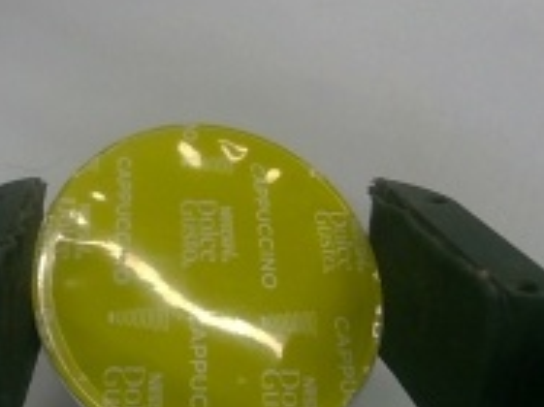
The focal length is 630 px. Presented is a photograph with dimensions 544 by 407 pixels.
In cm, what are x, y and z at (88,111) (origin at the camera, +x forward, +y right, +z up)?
(15.0, -4.5, 2.3)

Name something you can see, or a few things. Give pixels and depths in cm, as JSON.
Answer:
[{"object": "yellow-lidded capsule", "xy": [208, 295], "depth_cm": 8.2}]

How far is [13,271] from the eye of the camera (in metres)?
0.076

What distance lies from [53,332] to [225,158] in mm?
34

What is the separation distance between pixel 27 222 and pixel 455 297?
2.18 inches

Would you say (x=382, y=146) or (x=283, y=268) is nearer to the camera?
(x=283, y=268)

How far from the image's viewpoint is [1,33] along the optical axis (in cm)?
15.6

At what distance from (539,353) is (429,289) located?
1.5 cm

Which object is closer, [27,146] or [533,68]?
[27,146]

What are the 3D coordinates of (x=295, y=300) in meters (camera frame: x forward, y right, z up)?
(0.085, 0.003, -0.013)

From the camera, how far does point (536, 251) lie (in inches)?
6.32

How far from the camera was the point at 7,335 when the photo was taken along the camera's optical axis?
0.073 meters

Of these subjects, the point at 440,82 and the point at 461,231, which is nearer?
the point at 461,231

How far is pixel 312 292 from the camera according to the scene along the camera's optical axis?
0.284 feet

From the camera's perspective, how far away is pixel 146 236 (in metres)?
0.084

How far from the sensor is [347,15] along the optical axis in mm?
183

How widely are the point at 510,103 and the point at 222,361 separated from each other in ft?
0.425

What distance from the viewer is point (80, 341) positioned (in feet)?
0.253
